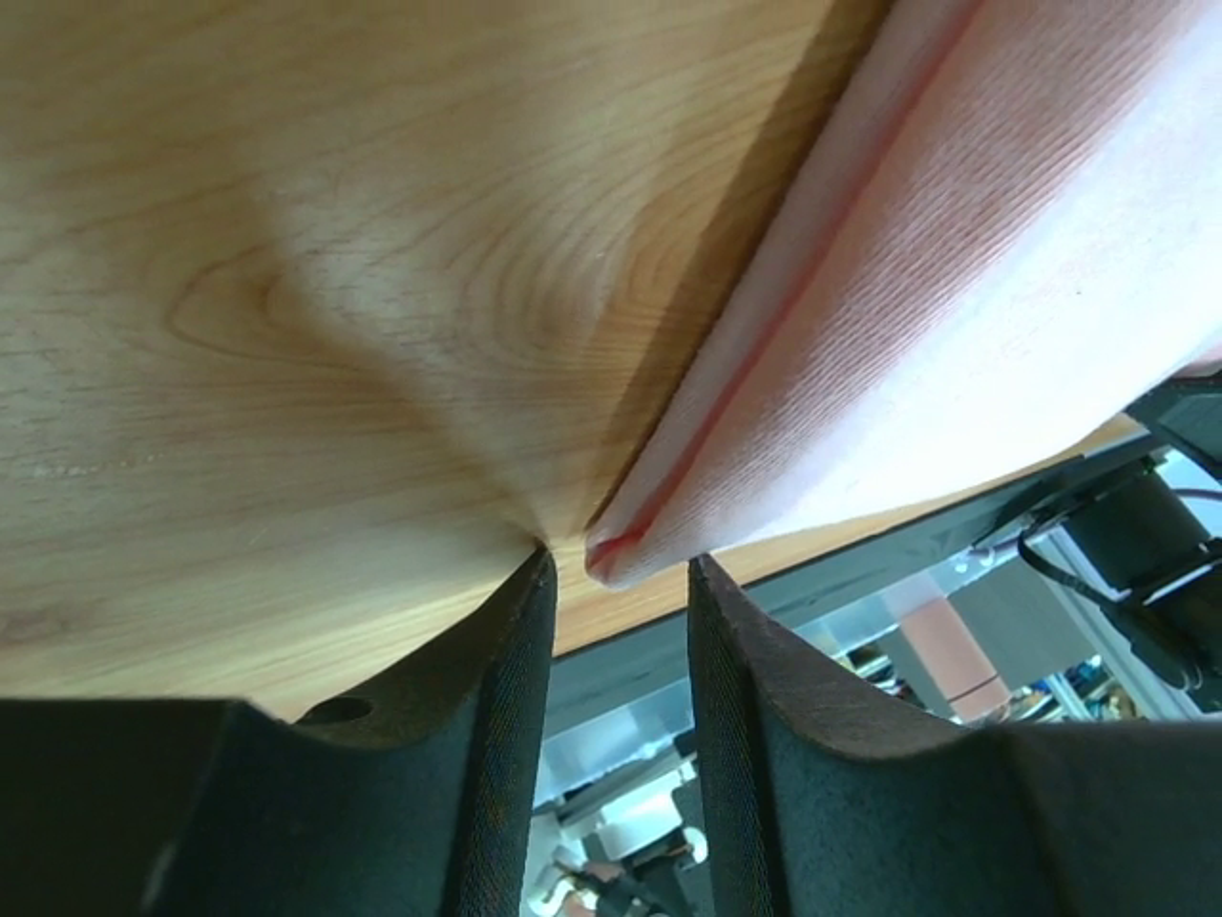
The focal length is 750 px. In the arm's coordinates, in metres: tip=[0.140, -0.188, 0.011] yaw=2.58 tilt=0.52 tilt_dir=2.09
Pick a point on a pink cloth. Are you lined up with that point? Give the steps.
Pink cloth: pixel (986, 266)
Where the gripper would land: (618, 566)
Error right in the picture ≈ 0.047 m
Error up in the picture ≈ 0.072 m
Picture right, in the arm's axes = (cos(yaw), sin(yaw)) = (cos(2.58), sin(2.58)) = (-0.846, 0.533)
Picture up, in the arm's axes = (-sin(yaw), cos(yaw)) = (-0.533, -0.846)
Move = error right · picture right + error up · picture up = 0.047 · (-0.846, 0.533) + 0.072 · (-0.533, -0.846) = (-0.078, -0.036) m
New position = tip + move = (0.140, -0.188) + (-0.078, -0.036) = (0.062, -0.224) m
Distance to move = √((-0.078)² + (-0.036)²) = 0.086 m
Lined up (within 0.02 m)? 0.086 ≥ 0.02, so no
